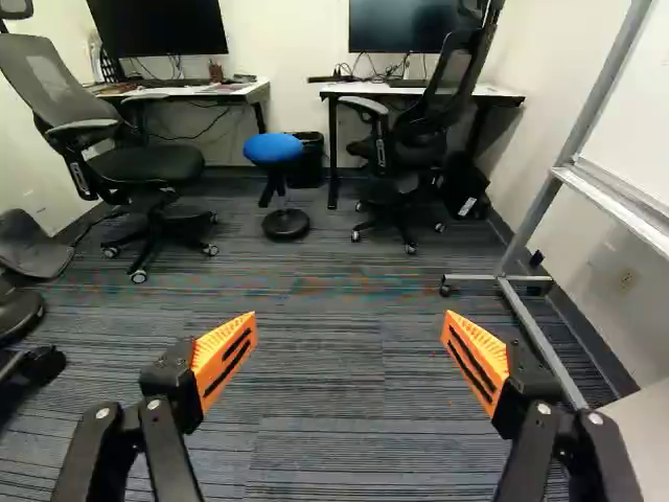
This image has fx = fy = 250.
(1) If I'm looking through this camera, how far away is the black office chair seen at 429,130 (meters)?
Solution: 1.226 meters
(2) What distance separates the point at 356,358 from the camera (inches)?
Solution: 41.8 inches
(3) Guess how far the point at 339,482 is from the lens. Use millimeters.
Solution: 754 millimeters
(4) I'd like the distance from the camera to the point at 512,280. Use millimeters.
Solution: 1283 millimeters
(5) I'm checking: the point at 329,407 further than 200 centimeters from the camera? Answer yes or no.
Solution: no
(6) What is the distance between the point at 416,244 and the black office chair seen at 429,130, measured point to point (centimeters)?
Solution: 64.7 centimeters
